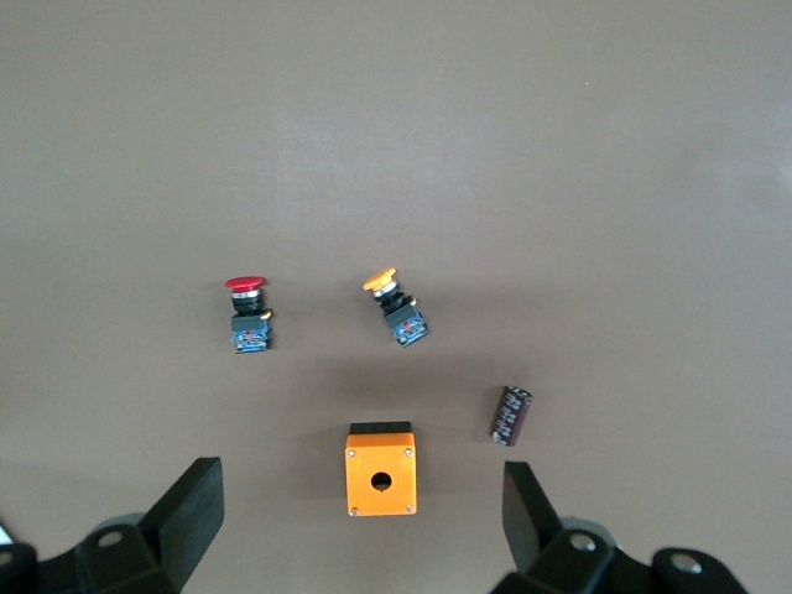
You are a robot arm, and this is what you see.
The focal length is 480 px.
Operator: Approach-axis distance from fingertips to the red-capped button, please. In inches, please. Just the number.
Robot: 13.5
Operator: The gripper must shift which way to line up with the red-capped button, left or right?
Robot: left
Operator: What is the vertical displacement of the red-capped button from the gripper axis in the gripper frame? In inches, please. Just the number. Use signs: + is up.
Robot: +1.4
